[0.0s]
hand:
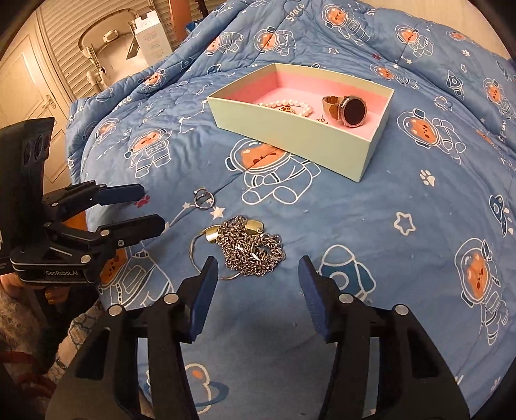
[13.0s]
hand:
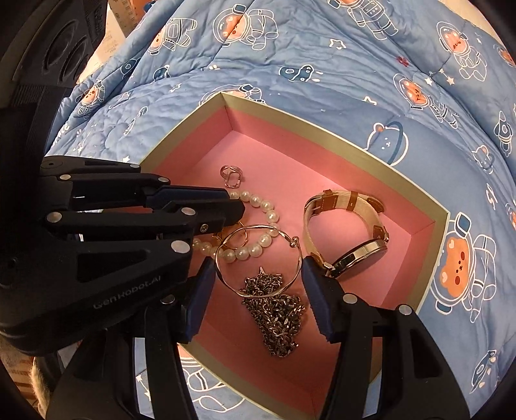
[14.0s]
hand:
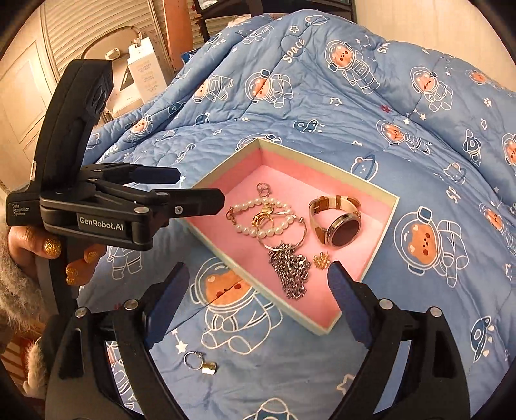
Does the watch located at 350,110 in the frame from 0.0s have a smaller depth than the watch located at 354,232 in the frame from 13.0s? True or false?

false

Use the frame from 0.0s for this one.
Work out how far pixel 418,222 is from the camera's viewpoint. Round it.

12 cm

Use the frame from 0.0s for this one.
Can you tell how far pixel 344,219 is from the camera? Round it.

14 cm

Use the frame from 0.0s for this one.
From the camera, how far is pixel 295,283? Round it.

12 cm

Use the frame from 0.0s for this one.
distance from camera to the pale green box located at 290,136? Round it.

18 cm

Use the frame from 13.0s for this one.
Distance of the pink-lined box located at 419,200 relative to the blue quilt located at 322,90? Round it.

17 cm

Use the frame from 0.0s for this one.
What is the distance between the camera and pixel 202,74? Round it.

44 cm

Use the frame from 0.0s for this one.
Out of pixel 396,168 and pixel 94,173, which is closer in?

pixel 396,168

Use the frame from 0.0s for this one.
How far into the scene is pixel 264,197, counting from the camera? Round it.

17 cm

